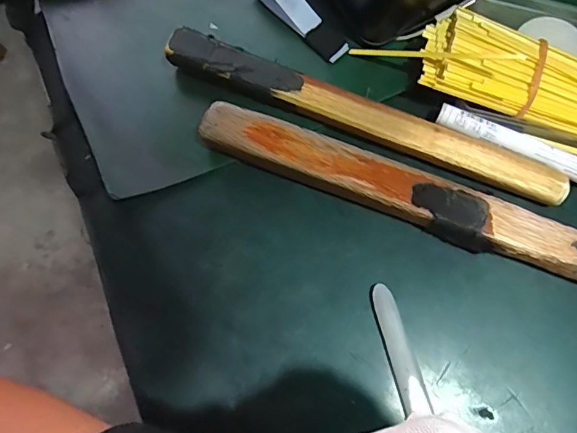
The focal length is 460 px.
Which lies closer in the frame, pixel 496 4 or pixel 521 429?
pixel 521 429

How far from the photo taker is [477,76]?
27.7 centimetres

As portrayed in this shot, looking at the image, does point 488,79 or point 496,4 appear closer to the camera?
point 488,79

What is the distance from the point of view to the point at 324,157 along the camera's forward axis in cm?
26.8

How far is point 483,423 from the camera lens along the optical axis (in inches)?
9.76

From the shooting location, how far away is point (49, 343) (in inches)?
40.46

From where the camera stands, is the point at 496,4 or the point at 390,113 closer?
the point at 390,113

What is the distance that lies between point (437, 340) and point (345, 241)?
0.078m

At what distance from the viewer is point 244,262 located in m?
0.276

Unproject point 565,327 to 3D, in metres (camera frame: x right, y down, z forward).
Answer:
(0.159, 0.064, 0.258)

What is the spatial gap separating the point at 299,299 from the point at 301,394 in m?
0.052

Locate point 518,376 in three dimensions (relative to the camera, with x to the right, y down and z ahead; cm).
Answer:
(13.0, 9.0, 25.5)

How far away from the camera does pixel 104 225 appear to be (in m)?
0.277

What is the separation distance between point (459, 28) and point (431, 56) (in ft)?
0.079

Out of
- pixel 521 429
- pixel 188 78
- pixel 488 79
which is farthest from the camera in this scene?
pixel 188 78

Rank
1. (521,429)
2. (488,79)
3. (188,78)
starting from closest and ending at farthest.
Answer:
(521,429)
(488,79)
(188,78)

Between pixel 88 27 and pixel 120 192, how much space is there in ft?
0.419

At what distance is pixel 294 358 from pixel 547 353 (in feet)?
0.472

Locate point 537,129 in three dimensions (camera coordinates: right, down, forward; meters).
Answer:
(0.161, -0.056, 0.289)

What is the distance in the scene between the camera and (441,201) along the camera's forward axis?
0.259m

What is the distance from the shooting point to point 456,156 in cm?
27.3

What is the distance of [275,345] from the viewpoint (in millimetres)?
261

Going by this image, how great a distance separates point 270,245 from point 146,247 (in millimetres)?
72
